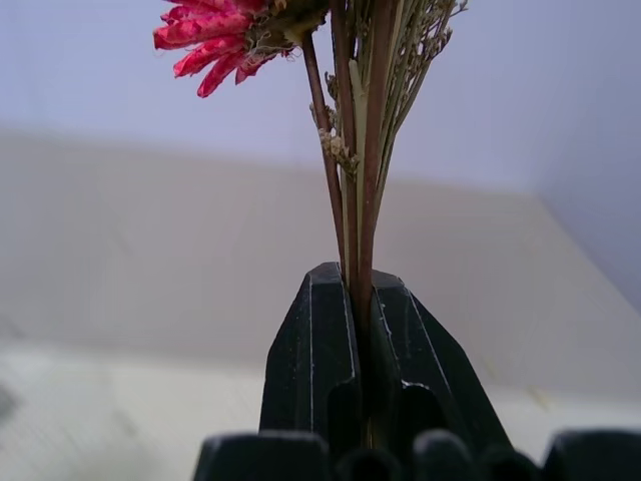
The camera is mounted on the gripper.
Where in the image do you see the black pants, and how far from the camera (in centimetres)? I don't see any black pants in this image.
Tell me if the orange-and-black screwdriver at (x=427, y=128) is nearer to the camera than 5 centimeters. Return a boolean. The camera can't see the orange-and-black screwdriver from here.
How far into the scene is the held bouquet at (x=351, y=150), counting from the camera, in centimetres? around 8.0 centimeters
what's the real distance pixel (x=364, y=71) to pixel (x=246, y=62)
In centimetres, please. around 3.4 centimeters
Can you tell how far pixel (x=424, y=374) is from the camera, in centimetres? around 6.3 centimeters
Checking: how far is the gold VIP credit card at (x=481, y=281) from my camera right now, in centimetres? I don't see the gold VIP credit card anywhere in the frame.
